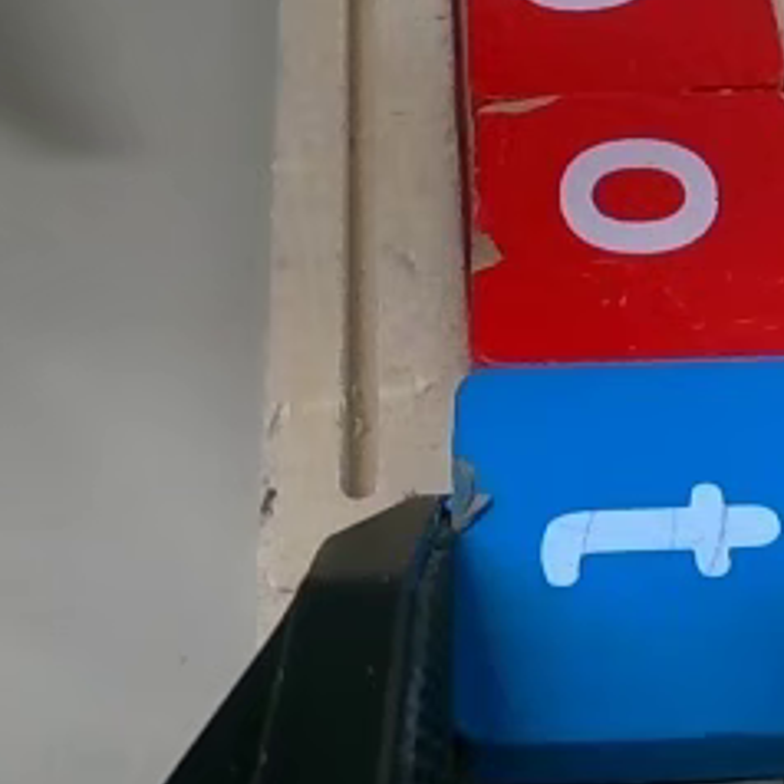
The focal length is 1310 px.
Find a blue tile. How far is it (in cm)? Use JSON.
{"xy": [667, 607], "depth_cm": 8.7}
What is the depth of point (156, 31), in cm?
14.4
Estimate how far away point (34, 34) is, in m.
0.146
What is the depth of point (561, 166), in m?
0.114
